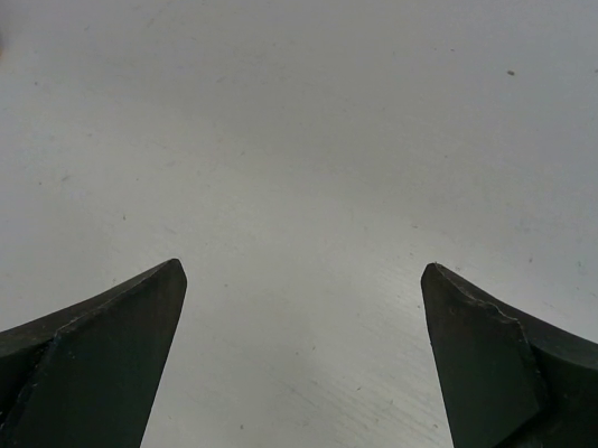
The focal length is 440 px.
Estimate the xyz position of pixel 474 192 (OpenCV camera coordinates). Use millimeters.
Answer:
(126, -23, 308)

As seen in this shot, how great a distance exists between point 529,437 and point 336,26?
0.412m

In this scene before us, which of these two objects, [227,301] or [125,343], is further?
[227,301]

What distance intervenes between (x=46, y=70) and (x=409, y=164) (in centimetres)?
34.5

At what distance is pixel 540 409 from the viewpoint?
0.070 meters

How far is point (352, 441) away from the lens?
0.762 feet

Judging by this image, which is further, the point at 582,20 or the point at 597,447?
the point at 582,20

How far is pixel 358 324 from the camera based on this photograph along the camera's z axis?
0.266m

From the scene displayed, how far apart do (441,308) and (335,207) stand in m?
0.188

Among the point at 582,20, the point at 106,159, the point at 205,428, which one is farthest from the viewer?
the point at 582,20

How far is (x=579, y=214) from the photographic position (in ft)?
0.954

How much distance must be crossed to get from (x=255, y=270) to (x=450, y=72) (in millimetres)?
242

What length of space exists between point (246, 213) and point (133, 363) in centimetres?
20.6

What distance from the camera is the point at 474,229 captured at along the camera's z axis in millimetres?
293

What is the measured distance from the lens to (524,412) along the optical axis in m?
0.075

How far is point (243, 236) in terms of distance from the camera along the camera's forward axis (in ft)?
1.000

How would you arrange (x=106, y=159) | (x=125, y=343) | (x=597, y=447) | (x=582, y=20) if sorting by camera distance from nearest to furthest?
(x=597, y=447) < (x=125, y=343) < (x=106, y=159) < (x=582, y=20)

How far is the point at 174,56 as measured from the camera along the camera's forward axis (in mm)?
412

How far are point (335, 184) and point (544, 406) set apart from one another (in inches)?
10.25

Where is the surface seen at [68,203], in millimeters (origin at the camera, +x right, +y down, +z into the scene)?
(-171, -15, 333)

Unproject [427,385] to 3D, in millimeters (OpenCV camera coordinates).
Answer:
(73, 91, 243)

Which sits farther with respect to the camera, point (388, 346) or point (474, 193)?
point (474, 193)

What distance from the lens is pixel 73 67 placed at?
0.415 meters
